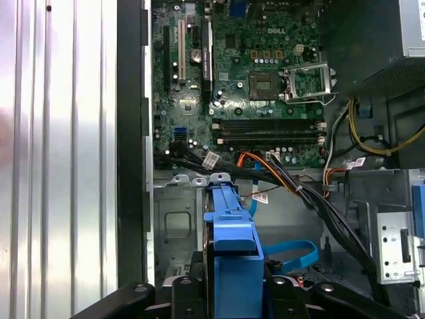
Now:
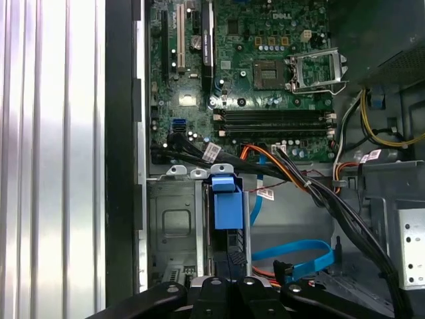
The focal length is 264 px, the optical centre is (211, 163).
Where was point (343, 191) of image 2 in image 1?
[332, 195]
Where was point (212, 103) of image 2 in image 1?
[211, 112]
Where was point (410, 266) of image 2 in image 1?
[386, 263]
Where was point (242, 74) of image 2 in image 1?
[239, 85]
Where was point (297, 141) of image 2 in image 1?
[290, 148]
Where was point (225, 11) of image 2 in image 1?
[223, 26]
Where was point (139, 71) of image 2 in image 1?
[147, 91]
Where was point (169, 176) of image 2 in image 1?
[172, 184]
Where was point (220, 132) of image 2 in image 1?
[219, 140]
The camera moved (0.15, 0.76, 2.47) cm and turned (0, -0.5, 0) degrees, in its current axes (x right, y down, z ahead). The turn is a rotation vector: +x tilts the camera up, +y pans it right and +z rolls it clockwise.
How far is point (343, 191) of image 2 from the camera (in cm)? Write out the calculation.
Same point in image 1: (332, 195)
Lens distortion: small
With the camera's turn undone = (332, 195) rotated by (0, 0.5, 0) degrees = (335, 195)
Disparity in x = 335 - 343 = -8 px, too small to triangulate
Depth ≈ 31.8 cm
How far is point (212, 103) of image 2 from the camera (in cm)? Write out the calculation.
Same point in image 1: (211, 112)
Lens distortion: small
With the camera's turn undone = (211, 112) rotated by (0, 0.5, 0) degrees = (213, 112)
Disparity in y = 112 - 103 = 9 px, too small to triangulate
Depth ≈ 34.5 cm
